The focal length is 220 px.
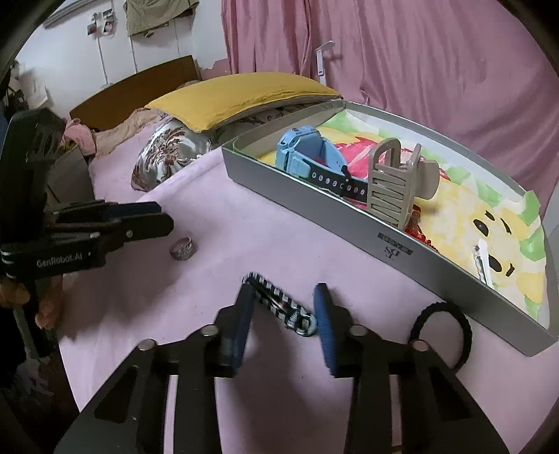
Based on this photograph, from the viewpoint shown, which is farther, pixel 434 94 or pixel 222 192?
pixel 434 94

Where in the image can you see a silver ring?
[182, 248]

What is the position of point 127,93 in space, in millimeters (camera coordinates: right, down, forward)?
(-1503, -1387, 1337)

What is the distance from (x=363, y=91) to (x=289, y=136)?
4.029ft

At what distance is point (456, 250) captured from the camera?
131mm

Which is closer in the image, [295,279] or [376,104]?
[295,279]

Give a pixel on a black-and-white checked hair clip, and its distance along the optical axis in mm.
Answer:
[280,304], 118 mm

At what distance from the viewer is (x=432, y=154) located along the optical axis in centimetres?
23.5

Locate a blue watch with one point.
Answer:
[307, 154]

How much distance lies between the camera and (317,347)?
0.345ft

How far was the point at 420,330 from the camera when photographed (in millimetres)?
99

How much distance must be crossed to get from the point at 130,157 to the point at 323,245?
57.62 inches

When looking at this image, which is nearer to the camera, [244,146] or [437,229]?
[437,229]

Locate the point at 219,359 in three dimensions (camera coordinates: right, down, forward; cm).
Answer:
(-2.2, 4.4, 6.5)

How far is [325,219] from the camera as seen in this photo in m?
0.146

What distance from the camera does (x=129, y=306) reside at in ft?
0.401

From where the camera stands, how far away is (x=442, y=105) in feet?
2.331

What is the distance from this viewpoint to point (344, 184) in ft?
0.506

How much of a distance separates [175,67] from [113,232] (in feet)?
8.321

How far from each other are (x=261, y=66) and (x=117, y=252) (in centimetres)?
176.6

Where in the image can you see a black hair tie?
(441, 335)

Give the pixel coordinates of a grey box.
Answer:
(314, 196)
